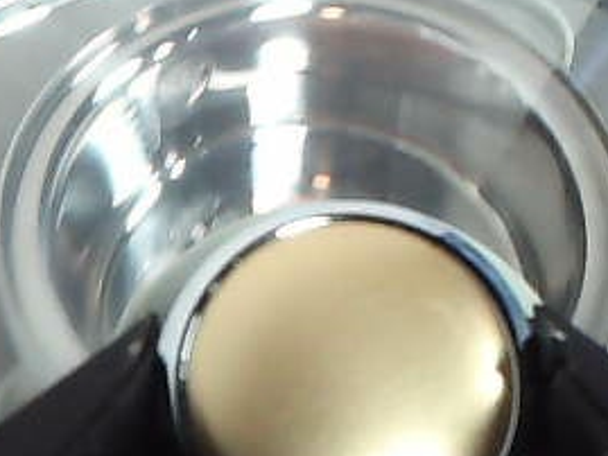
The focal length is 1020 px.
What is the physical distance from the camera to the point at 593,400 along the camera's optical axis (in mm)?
103

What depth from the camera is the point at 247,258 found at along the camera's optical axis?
116mm

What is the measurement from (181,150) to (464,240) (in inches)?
4.44

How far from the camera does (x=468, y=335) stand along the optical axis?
0.367 ft

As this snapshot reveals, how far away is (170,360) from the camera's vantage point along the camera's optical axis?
11.3 cm

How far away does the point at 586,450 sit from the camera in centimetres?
10.3

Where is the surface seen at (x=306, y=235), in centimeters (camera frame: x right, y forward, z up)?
(0.0, 11.8, -0.1)

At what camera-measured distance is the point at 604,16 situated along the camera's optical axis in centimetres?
21.3

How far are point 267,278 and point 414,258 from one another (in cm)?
1.7

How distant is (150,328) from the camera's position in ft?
0.413

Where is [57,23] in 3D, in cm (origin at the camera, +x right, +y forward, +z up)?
(-5.0, 20.6, 4.1)

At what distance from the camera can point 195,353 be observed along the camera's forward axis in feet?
0.368

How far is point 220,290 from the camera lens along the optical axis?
0.377 ft

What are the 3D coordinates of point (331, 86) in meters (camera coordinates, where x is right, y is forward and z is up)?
(0.006, 0.223, 0.031)
